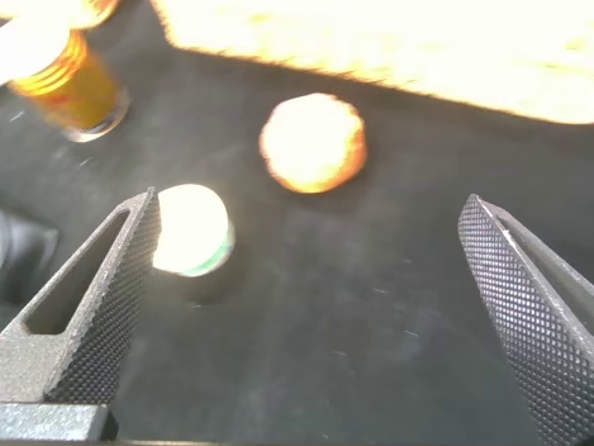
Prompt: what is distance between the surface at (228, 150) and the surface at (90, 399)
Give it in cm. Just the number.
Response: 29.8

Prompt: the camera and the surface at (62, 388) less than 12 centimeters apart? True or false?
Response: true

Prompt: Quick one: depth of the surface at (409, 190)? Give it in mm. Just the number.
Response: 331

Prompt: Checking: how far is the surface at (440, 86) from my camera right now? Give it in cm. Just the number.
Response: 34.1

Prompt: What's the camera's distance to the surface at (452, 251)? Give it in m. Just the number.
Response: 0.312

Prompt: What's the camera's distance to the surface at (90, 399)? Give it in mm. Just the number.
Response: 81

